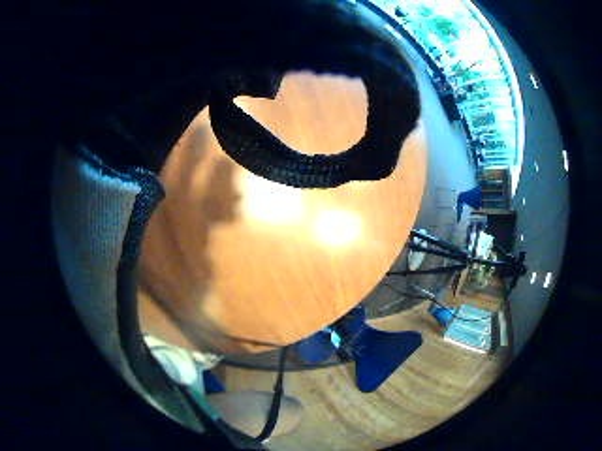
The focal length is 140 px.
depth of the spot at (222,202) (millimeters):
133
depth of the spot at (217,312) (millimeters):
135
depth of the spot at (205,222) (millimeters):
127
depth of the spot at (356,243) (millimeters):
201
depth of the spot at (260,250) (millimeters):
151
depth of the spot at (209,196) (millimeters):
127
